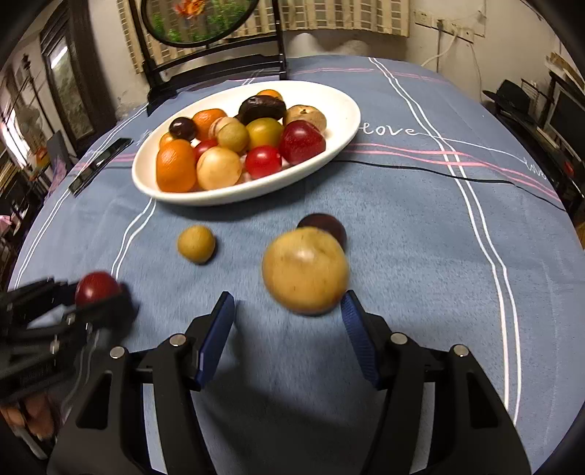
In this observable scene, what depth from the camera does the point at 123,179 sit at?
0.240 meters

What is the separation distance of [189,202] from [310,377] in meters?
0.137

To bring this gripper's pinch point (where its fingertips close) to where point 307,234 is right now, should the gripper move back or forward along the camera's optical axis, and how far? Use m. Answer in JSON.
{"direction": "back", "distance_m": 0.022}

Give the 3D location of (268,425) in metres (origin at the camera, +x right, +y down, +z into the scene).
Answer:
(-0.011, 0.096, 0.086)

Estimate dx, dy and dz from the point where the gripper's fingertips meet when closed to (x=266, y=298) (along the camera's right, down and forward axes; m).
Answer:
(-0.015, -0.001, 0.000)

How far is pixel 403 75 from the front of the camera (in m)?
0.340

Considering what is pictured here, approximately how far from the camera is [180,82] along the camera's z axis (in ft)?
1.375

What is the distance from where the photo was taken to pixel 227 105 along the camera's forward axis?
284 mm

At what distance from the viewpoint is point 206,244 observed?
0.141m

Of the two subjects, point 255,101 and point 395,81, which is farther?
point 395,81

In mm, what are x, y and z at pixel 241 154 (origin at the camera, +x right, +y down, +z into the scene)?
(-40, -69, 173)

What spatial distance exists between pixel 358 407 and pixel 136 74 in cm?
170.2

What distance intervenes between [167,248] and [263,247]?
0.264ft

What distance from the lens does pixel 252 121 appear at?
18.2 cm

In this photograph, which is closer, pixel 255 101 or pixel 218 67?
pixel 255 101

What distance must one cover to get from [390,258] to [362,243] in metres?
0.022

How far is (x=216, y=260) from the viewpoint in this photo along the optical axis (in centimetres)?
14.9

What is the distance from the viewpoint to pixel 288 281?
100mm

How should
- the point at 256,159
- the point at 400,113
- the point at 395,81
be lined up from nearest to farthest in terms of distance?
the point at 256,159
the point at 400,113
the point at 395,81

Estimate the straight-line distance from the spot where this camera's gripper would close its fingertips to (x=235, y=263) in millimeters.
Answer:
45

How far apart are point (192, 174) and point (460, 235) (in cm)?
21.0

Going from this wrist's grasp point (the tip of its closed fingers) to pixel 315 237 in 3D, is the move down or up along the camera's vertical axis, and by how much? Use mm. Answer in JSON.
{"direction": "up", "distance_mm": 37}

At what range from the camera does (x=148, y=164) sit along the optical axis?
0.209 m

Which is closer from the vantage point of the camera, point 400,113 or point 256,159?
point 256,159

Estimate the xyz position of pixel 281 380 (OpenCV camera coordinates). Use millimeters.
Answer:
(-4, 74, 101)

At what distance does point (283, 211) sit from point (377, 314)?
0.098 metres

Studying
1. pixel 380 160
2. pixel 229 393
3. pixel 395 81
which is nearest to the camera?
pixel 229 393
